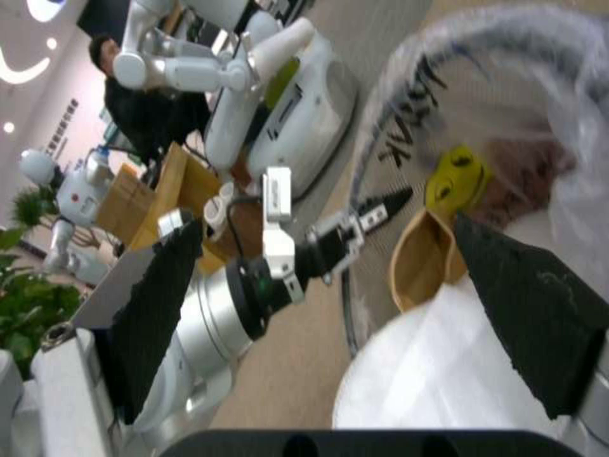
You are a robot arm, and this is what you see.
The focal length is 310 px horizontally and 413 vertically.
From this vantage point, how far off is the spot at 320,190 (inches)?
48.8 inches
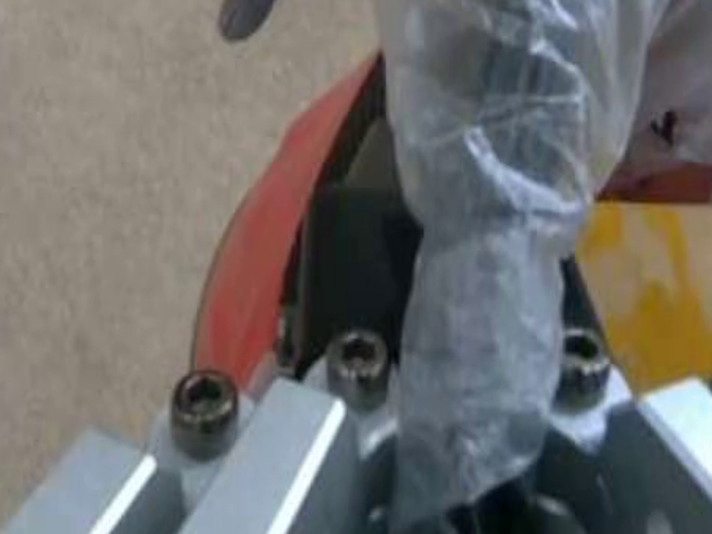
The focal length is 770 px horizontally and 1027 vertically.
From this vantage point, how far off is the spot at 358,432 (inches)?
3.7 inches
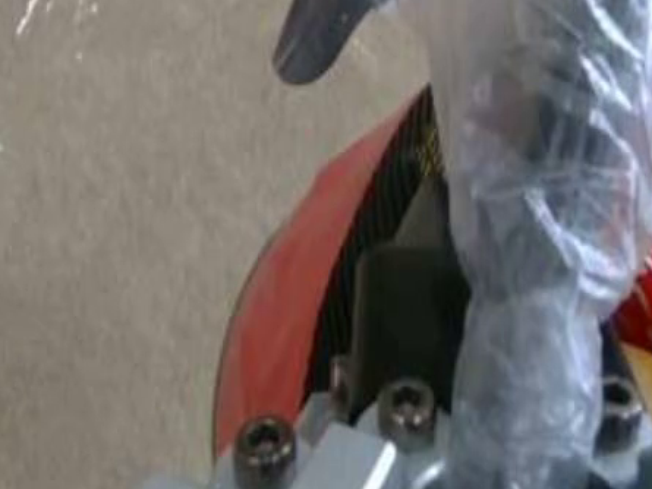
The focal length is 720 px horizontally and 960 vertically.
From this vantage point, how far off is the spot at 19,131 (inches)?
19.1 inches
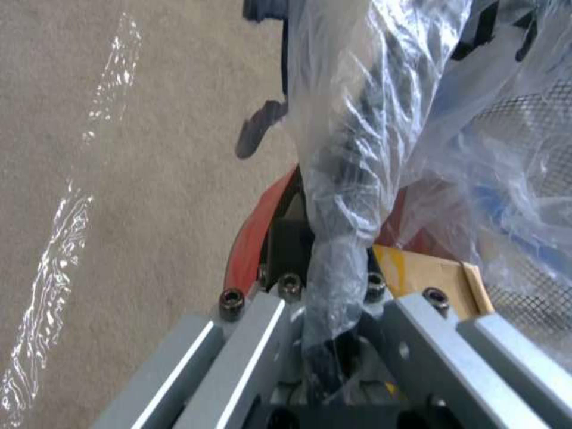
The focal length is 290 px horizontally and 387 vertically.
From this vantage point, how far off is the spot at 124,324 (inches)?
16.4 inches
